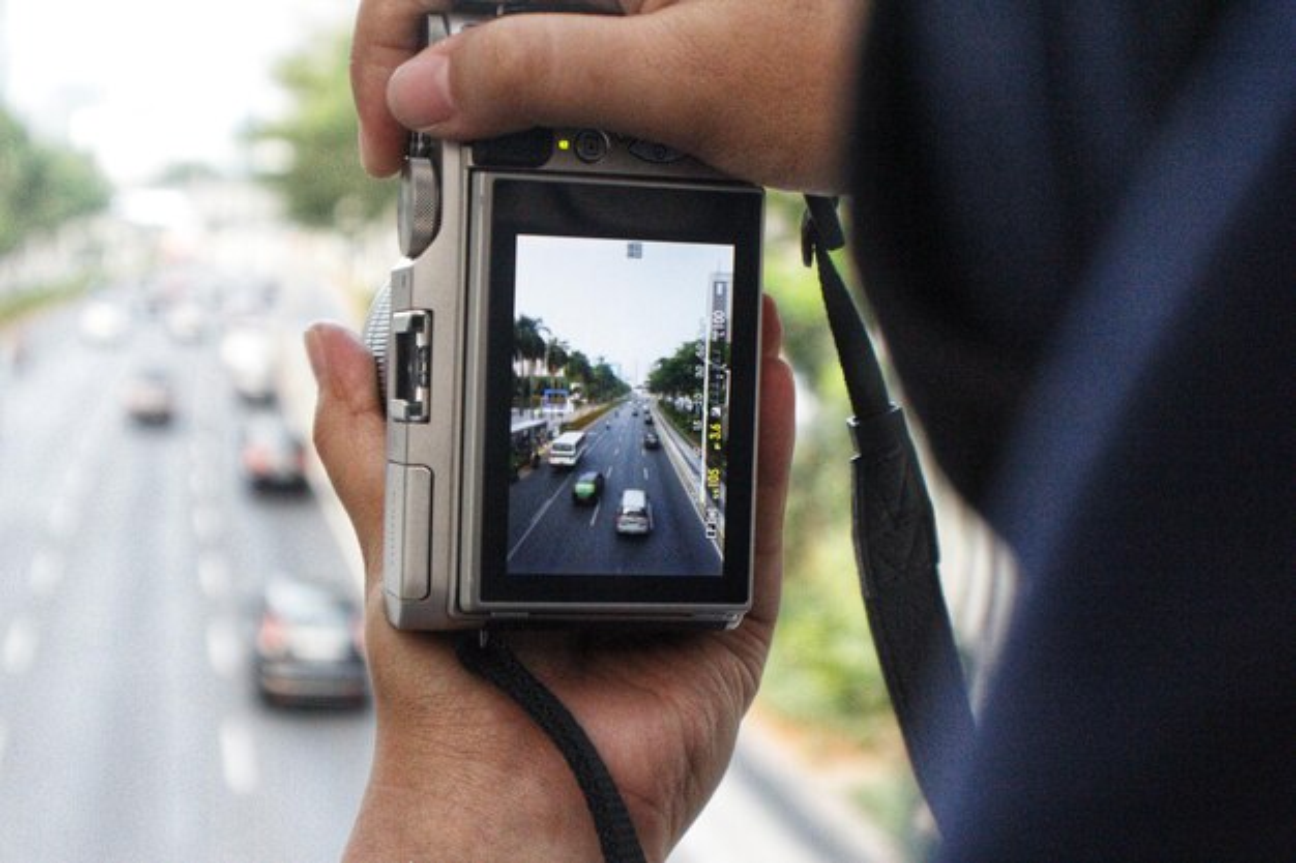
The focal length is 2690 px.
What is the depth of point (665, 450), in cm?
48.7
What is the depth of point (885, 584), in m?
0.44
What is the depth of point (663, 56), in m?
0.44
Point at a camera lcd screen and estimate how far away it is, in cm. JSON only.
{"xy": [620, 398], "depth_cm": 48.8}
